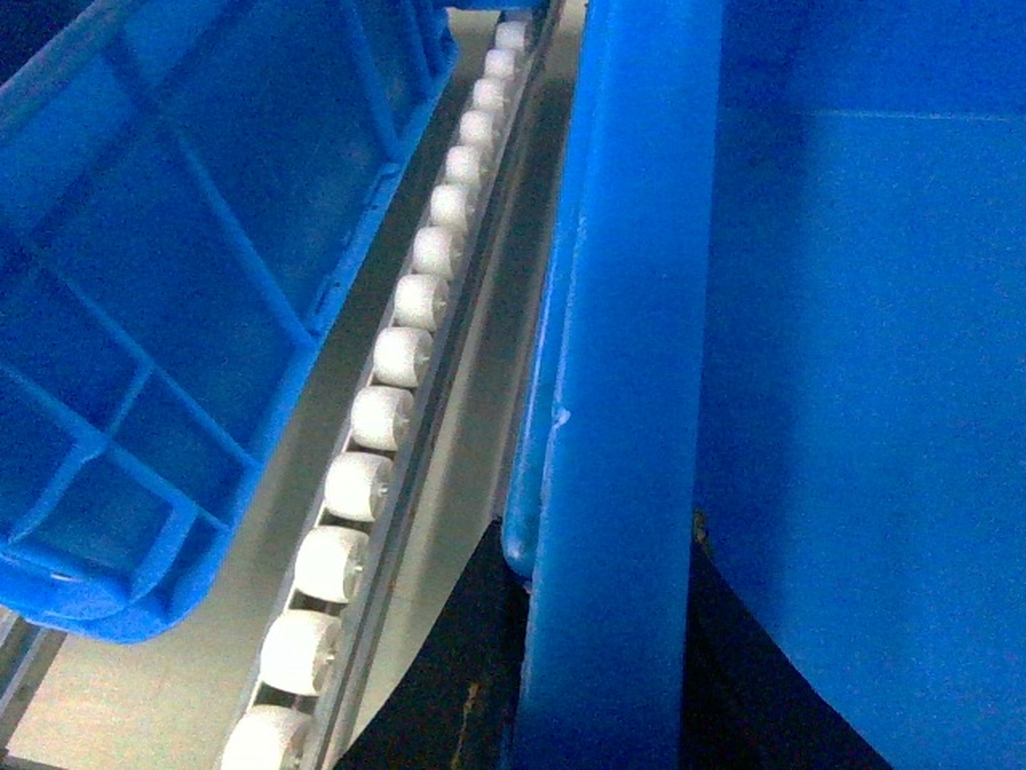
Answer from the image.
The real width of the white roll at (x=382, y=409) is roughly 2.7 centimetres.
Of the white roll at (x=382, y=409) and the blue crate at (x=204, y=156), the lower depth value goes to the blue crate.
